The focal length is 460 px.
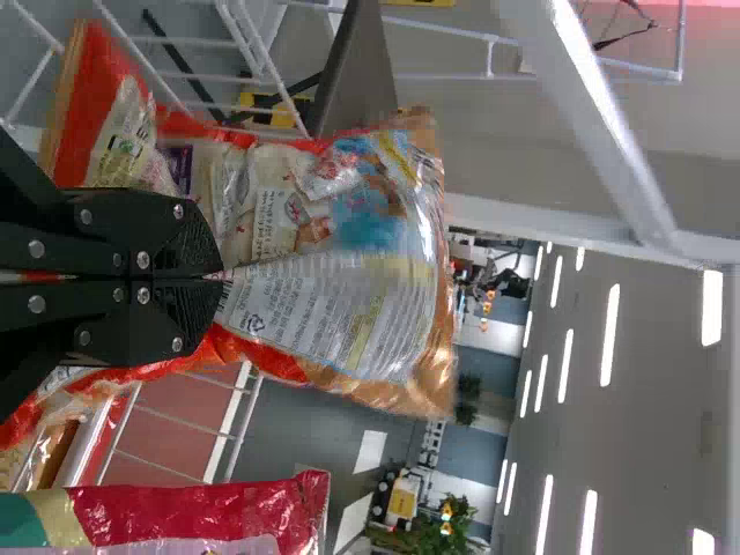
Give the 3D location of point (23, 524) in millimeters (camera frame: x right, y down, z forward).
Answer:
(-136, 97, 175)

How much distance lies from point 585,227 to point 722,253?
6.9cm

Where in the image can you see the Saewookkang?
(382,220)

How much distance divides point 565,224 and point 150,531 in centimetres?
26.2

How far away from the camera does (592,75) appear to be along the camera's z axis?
0.166m

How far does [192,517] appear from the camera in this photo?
0.216 m

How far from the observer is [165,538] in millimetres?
201

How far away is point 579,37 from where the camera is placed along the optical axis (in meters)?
0.155

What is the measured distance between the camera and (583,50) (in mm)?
158

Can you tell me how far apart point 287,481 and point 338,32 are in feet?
3.528

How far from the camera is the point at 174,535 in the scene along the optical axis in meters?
0.203

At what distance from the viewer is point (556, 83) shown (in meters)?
0.168

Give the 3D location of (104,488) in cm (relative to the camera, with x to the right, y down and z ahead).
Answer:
(-12.2, 9.7, 20.4)

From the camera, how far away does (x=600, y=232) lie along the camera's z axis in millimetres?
260
